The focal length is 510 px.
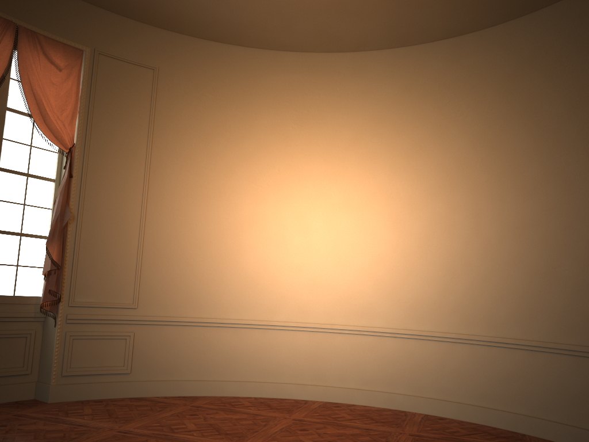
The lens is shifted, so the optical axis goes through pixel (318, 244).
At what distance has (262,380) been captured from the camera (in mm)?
6015

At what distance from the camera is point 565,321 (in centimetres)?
472

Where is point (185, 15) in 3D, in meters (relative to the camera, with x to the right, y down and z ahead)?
(-1.49, -2.57, 5.73)

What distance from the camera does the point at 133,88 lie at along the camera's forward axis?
19.1 ft

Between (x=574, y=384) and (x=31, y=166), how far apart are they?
5735 mm

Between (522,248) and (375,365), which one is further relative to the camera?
(375,365)

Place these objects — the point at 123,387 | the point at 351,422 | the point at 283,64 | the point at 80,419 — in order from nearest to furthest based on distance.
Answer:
the point at 80,419
the point at 351,422
the point at 123,387
the point at 283,64

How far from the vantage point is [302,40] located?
20.2 ft

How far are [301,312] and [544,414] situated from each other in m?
2.78

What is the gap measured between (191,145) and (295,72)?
1.61 m

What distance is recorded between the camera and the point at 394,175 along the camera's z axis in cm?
603

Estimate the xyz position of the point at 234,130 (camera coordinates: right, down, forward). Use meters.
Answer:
(-1.02, -1.40, 6.26)

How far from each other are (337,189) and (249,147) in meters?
1.20

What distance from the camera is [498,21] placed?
18.1ft

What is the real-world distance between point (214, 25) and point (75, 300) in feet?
11.3

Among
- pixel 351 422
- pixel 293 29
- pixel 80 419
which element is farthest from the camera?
pixel 293 29

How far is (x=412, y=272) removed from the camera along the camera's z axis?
581 cm

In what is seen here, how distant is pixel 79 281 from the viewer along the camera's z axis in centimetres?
539

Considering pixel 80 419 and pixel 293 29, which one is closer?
pixel 80 419

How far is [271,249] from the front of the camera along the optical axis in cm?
618

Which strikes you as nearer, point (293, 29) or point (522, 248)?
point (522, 248)

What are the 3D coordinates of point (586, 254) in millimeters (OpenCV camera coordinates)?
(2436, 86, 4620)

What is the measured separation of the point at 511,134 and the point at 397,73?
5.33 ft
